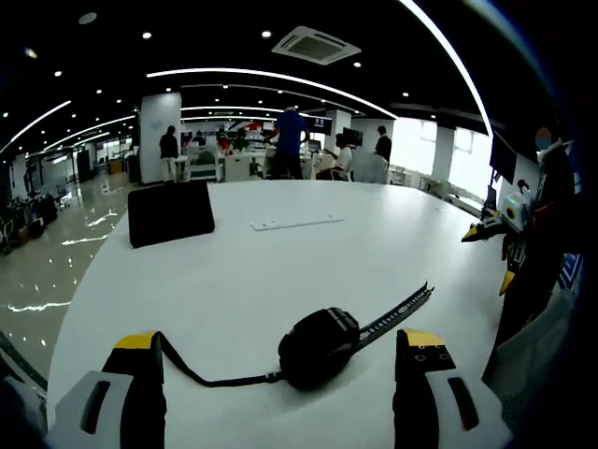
1. depth check: the point at (216, 384) beyond the point at (251, 225)? (yes/no)
No
2. Quick one: how much further out is the point at (142, 111) than the point at (232, 233), in inches? Number only.
113.1
3. Estimate depth: the point at (200, 136). Measure in inches. Number only.
206.0
4. the camera and the point at (236, 277) more than 20 inches apart? (yes/no)
No
